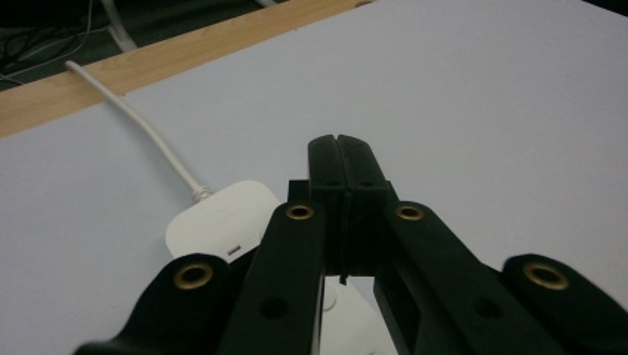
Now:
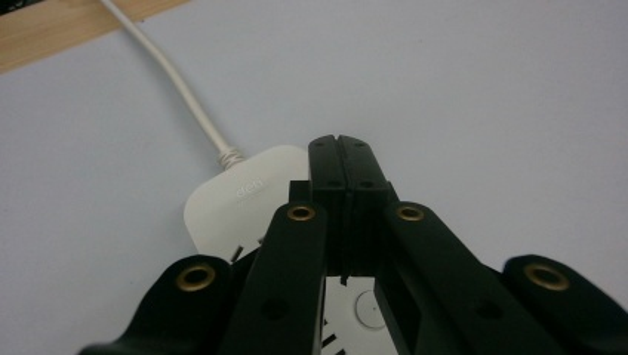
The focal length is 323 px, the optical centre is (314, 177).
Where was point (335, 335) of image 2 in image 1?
hidden
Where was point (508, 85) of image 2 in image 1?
[423, 130]
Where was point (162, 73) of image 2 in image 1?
[141, 134]
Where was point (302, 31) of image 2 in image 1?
[259, 98]
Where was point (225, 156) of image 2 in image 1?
[198, 192]
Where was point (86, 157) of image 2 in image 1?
[72, 205]
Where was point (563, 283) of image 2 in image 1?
on the gripper
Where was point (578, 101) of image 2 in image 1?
[474, 139]
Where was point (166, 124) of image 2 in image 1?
[145, 175]
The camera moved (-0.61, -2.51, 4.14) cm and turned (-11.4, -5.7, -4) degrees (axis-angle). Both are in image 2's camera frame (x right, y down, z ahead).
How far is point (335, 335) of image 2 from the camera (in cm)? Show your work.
Same point in image 1: hidden, so can't triangulate
Depth ≈ 12.6 cm
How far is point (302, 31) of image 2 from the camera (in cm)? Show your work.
Same point in image 1: (259, 98)
Lens distortion: small
Corrected for the turn = (259, 98) rotated by (11.4, 5.7, 4) degrees = (297, 24)
Shift in y = 24 - 31 = -7 px, too small to triangulate
Depth ≈ 24.5 cm
